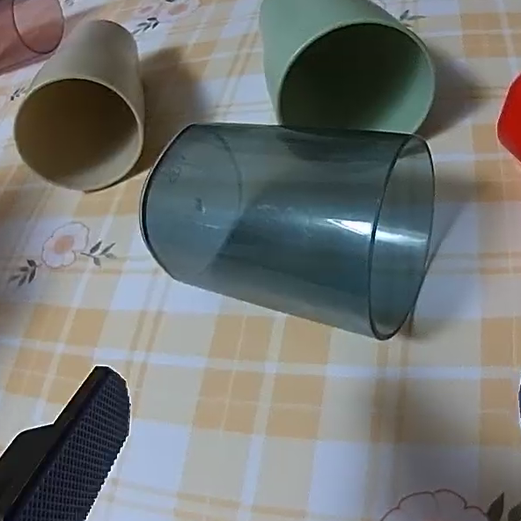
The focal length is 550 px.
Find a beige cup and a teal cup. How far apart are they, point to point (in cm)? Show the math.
Beige cup: pixel (81, 109), depth: about 29.6 cm
Teal cup: pixel (311, 224), depth: about 16.7 cm
Difference in the image plane: about 15.5 cm
Depth difference = 29.6 - 16.7 = 12.9 cm
Total distance = sqrt(difference in the image plane^2 + depth difference^2) = sqrt(15.5^2 + 12.9^2) = 20.2 cm
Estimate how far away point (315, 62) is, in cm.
26.7
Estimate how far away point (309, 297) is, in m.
0.177
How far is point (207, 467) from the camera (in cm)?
18.2
